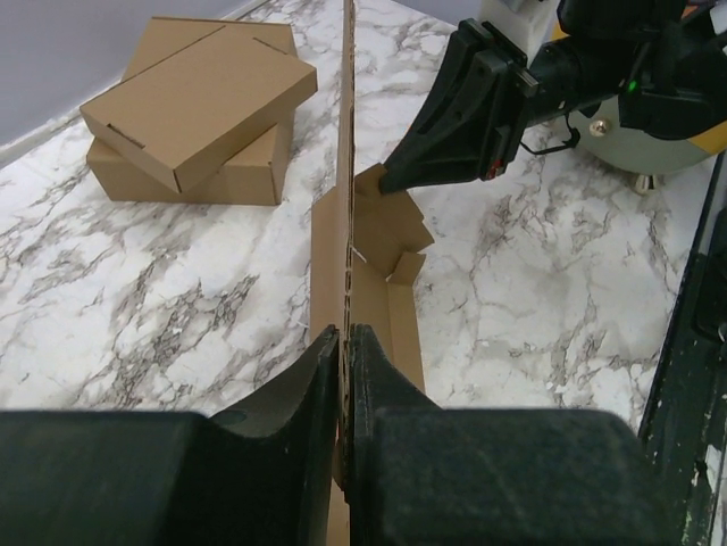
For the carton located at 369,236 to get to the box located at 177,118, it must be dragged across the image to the left.
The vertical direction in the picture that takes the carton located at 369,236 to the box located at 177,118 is up.
